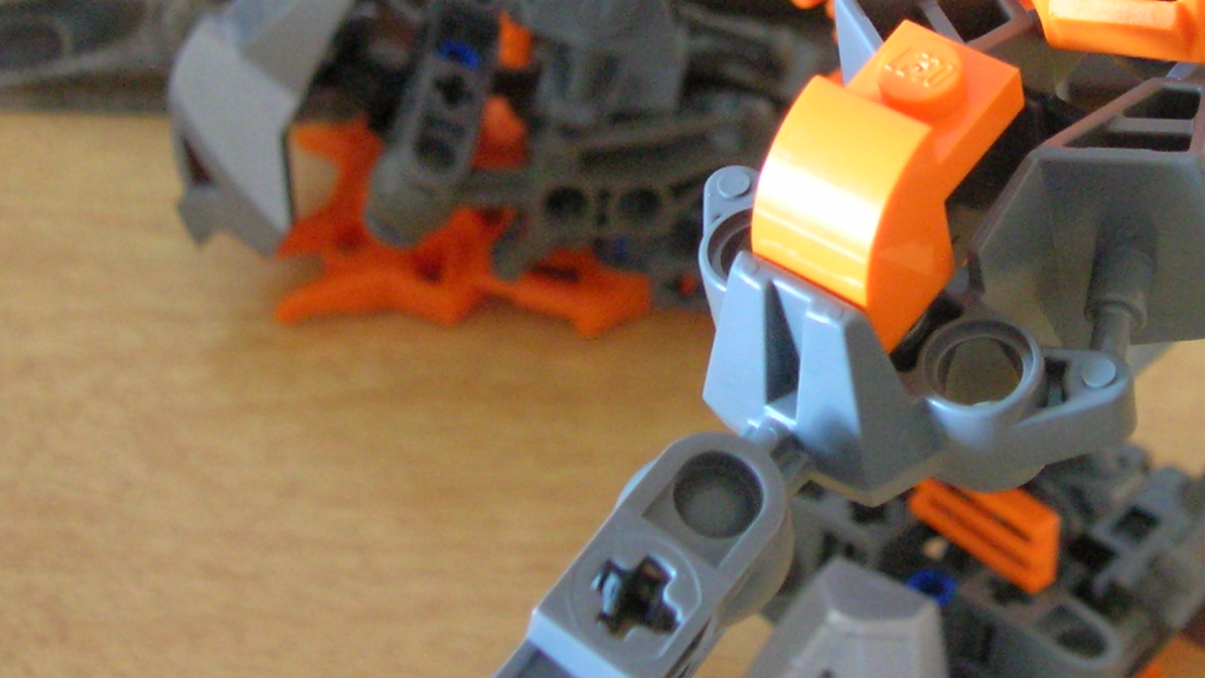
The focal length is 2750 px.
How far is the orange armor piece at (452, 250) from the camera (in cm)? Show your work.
Opposite edges: (282, 297), (646, 311)
True size ≈ 4.0 cm
Size in the image = √((646 - 282)² + (311 - 297)²) = 364 px
Depth = focal length × true size / size in the image = 2750 × 4.0 / 364 = 30.2 cm
